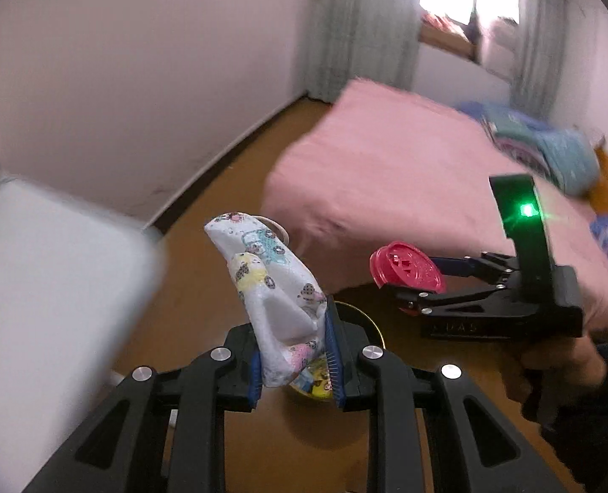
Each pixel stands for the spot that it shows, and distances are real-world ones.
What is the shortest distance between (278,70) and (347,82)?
3.418 ft

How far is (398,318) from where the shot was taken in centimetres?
87.0

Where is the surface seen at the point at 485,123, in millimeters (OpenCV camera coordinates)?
(1506, -989, 1572)

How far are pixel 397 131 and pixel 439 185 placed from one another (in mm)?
436

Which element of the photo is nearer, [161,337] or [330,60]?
[161,337]

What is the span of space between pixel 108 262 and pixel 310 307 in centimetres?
14.0

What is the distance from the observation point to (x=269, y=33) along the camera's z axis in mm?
1254

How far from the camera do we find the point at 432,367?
0.742m

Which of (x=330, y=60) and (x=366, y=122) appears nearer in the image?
(x=366, y=122)

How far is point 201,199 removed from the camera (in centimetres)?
119.5

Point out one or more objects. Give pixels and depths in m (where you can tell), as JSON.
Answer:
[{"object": "crumpled white face mask", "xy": [269, 288], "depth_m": 0.098}, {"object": "pink cover", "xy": [411, 165], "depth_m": 0.805}, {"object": "white cabinet", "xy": [39, 279]}, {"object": "floor", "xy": [216, 186], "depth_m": 1.273}]

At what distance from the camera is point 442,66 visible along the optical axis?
1.921 m

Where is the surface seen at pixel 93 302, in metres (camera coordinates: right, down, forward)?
(-0.126, 0.035, 0.116)

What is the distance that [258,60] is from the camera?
1.279 metres

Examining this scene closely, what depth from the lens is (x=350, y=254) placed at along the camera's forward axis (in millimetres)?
582

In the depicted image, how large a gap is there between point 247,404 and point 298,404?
702mm

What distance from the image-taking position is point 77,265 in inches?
5.20

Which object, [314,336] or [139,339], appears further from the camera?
[139,339]
